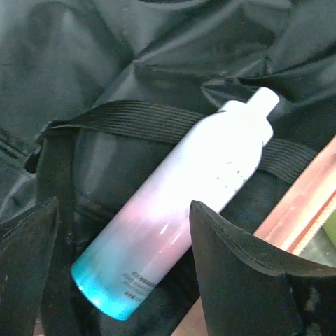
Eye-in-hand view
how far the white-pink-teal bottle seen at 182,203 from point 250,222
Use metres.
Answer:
0.042 metres
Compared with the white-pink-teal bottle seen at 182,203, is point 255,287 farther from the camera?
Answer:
No
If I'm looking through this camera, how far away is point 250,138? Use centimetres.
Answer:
16.9 centimetres
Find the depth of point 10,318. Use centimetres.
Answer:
8.6 centimetres
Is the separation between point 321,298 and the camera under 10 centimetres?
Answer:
Yes
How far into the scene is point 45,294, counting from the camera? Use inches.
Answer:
6.7 inches
